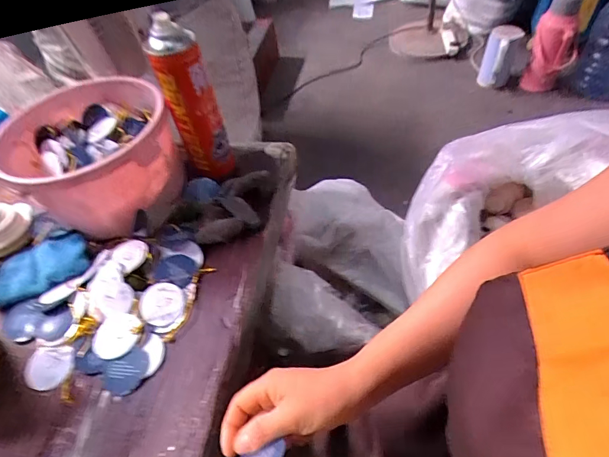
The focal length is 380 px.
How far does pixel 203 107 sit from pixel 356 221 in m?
0.349

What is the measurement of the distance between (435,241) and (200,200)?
382mm

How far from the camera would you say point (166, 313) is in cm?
45.9

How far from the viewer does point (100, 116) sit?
59.2cm

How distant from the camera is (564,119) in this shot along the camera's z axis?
1.960 feet

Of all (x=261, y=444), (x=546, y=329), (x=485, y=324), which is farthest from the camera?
(x=261, y=444)

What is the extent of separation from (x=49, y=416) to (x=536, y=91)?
1.692m

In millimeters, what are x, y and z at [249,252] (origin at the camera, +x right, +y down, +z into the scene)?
(-72, 32, 508)

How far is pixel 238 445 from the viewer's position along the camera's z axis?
1.071 ft

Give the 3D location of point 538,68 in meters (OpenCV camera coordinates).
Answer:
(0.856, -0.584, 1.393)

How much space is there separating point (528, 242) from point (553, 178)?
302 mm

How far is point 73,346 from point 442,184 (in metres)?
0.575

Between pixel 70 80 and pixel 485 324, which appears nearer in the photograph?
pixel 485 324

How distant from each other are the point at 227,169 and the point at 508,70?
1343 mm

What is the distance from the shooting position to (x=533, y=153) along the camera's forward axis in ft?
1.883

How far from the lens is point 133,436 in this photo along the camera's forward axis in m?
0.381

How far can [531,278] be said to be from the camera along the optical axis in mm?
252

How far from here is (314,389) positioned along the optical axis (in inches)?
13.01

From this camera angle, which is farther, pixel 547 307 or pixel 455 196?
pixel 455 196

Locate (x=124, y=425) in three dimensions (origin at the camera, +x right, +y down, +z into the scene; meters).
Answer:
(-0.182, 0.201, 0.388)

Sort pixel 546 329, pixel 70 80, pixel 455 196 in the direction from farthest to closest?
pixel 70 80, pixel 455 196, pixel 546 329

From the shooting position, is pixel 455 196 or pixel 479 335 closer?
pixel 479 335

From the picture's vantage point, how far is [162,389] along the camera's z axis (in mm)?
409
